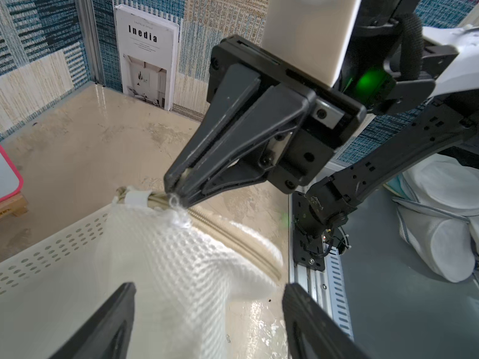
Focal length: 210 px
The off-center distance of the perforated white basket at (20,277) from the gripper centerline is two hundred seventy-nine millimetres to the left.
